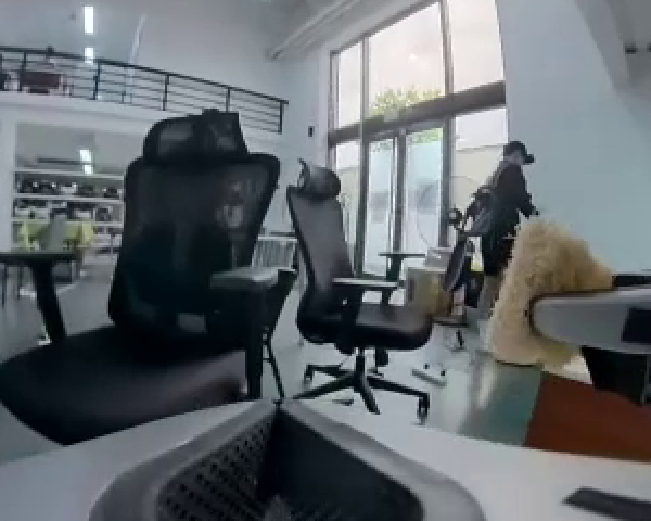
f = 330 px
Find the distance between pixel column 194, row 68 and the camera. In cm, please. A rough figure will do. Its depth is about 524 cm.
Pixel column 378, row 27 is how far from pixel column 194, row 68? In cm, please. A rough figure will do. Roughly 344 cm in a straight line.
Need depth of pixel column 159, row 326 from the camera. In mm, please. Close to 873 mm.
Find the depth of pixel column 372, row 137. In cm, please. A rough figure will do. Close to 527 cm.
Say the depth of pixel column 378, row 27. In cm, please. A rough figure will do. About 494 cm from the camera.
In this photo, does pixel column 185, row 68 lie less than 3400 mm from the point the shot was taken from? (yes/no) no
